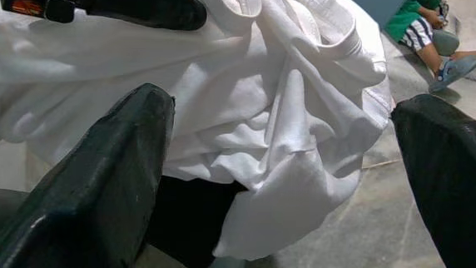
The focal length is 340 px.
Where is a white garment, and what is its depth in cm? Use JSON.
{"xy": [279, 86], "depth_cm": 24.3}
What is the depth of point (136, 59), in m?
0.211
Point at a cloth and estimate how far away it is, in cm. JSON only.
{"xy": [418, 36], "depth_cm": 105.6}
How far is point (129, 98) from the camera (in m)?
0.085
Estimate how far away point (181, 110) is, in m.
0.221
